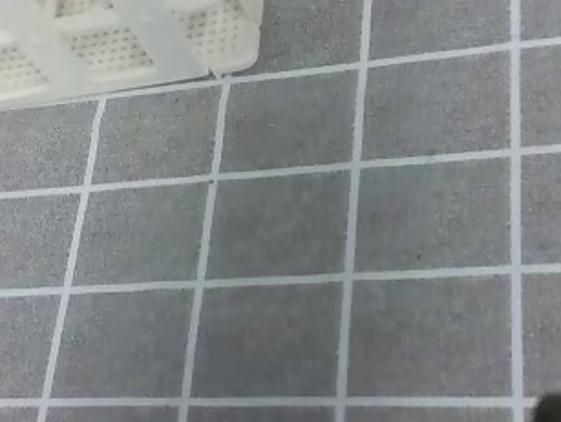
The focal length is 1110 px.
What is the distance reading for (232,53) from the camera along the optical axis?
0.374 metres

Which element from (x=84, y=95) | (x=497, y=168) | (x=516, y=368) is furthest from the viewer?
(x=84, y=95)

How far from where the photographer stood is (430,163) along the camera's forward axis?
340 millimetres

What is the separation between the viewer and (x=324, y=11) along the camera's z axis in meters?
0.381

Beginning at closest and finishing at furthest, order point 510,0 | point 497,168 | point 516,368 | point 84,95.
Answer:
point 516,368 < point 497,168 < point 510,0 < point 84,95

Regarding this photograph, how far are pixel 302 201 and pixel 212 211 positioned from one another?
0.097 ft

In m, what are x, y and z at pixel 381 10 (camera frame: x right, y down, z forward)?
(0.033, -0.066, 0.374)

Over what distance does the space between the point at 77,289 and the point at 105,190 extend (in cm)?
3.7

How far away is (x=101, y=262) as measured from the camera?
358mm

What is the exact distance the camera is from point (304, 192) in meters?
0.348

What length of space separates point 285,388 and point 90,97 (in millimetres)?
140

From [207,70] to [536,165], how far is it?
0.115m

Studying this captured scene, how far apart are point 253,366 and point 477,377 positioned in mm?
64

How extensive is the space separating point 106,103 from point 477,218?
0.459 feet

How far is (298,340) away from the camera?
324mm

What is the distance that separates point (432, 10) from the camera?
0.368 metres

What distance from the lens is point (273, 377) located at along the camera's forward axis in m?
0.321

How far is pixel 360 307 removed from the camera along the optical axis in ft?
1.061

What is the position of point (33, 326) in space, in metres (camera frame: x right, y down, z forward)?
(-0.080, 0.037, 0.354)

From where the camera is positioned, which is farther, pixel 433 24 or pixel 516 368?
pixel 433 24

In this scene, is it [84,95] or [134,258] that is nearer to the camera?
[134,258]

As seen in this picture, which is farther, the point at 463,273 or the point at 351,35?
the point at 351,35

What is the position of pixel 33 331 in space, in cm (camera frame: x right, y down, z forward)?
(-8.0, 3.9, 35.3)
